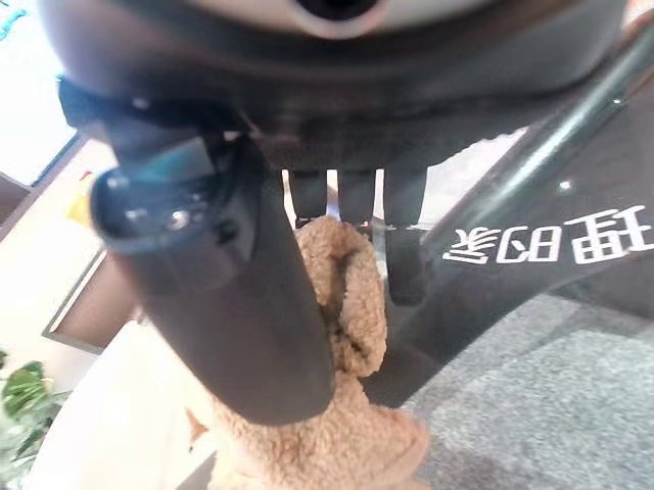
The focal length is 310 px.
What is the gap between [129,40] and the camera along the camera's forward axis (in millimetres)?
40

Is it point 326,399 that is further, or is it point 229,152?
point 326,399

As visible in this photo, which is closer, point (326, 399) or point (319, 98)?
point (319, 98)

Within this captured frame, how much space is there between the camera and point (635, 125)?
156mm

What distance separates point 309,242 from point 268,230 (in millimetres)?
38

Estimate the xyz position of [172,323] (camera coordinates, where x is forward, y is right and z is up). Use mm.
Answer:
(56, -28, -12)

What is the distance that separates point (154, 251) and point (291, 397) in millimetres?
46

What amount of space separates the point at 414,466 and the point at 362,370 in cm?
4.3

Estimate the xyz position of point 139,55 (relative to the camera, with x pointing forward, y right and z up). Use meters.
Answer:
(0.042, -0.025, 0.027)

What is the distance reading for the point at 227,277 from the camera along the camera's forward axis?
2.04 inches

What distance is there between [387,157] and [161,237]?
0.05m

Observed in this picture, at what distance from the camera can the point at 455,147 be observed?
0.211ft

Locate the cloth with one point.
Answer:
[347,336]

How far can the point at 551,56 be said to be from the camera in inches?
1.76

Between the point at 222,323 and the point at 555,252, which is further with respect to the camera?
the point at 555,252

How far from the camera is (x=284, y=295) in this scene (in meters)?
0.06

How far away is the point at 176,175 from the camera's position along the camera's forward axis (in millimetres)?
49

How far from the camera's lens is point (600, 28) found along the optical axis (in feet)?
0.13
